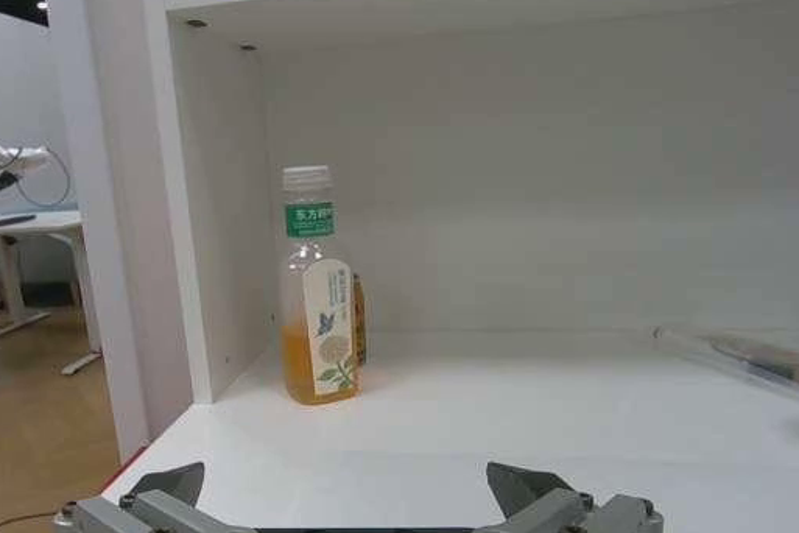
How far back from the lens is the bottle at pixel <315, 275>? roughly 51.1 centimeters
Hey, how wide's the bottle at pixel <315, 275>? roughly 6.4 centimeters
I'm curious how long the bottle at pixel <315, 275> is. roughly 20.1 centimeters
